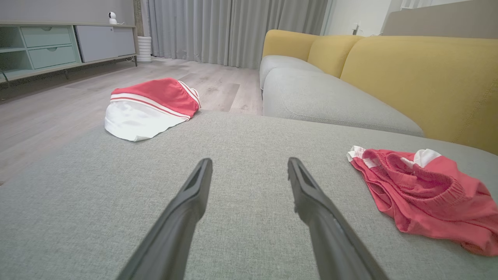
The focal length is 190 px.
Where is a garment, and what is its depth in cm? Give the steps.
Position in the image: (153, 105)
Opposite edges: (104, 120), (199, 98)
Apparent size = √((199 - 104)² + (120 - 98)²) = 98 px
Physical size ≈ 19.7 cm
Depth = focal length × physical size / apparent size = 190 × 19.7 / 98 = 38.2 cm
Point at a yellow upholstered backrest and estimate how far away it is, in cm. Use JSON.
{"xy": [331, 47], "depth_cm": 183.1}
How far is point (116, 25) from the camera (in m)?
2.048
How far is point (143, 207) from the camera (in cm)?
20.9
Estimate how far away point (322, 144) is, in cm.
36.1
